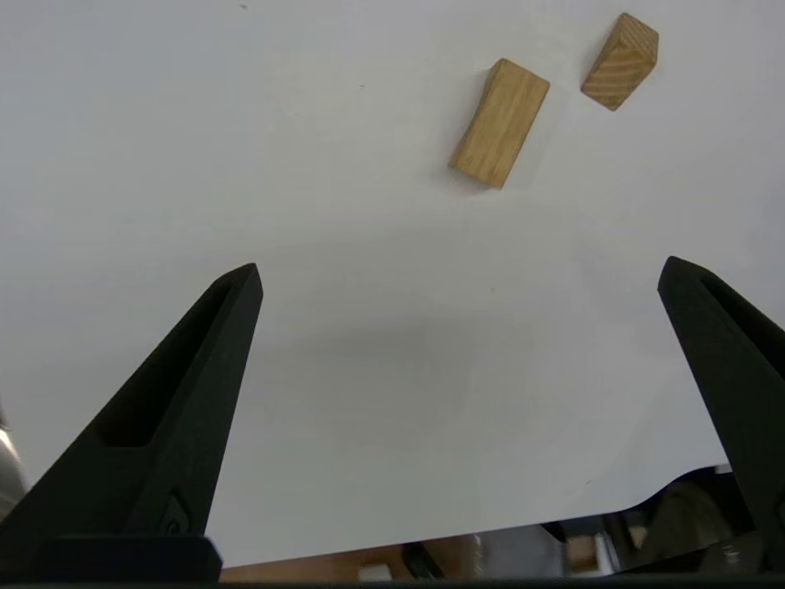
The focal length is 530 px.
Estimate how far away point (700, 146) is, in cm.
31.2
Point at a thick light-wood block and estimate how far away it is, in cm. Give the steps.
Location: (513, 92)
Endpoints: (474, 177), (524, 69)
Size in pixels = √((524 - 474)² + (177 - 69)²) = 119 px
Real size ≈ 6.0 cm
Distance from the camera = focal length · real size / size in pixels = 530 · 6.0 / 119 = 26.7 cm
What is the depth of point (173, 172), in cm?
29.5
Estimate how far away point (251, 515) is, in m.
0.35
